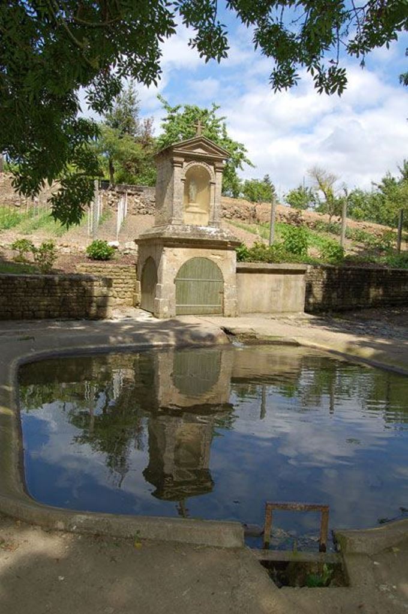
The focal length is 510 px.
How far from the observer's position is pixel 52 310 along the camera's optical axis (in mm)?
12734

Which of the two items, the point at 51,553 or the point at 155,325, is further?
the point at 155,325

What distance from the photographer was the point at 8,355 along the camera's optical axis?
824cm

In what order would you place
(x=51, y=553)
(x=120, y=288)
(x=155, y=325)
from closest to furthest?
(x=51, y=553) → (x=155, y=325) → (x=120, y=288)

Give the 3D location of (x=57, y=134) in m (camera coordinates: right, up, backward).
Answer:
(-1.50, 1.77, -5.19)

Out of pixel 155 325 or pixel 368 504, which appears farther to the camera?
pixel 155 325

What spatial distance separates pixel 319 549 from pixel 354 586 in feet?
1.77

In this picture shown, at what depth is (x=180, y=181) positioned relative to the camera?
13.7 metres

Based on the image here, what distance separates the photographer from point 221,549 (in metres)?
2.96

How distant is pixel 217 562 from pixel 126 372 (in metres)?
5.65

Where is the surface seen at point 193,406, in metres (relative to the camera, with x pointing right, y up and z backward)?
(-0.14, -1.29, -6.59)

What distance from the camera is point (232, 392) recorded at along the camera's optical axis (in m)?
7.37

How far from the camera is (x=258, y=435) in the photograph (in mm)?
5637

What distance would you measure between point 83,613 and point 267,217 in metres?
28.9

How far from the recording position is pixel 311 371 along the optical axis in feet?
29.0

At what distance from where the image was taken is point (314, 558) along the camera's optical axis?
2.98 meters

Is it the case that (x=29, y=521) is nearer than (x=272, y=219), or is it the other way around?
(x=29, y=521)

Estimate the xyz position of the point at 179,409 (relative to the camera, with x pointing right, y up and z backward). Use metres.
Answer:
(-0.31, -1.30, -6.39)

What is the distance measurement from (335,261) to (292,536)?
17567mm

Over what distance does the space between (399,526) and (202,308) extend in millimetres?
11004

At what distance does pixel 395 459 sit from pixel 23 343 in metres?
6.57

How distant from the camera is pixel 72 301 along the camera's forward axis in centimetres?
1291

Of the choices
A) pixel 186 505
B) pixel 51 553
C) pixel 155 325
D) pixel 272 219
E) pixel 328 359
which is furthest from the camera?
pixel 272 219
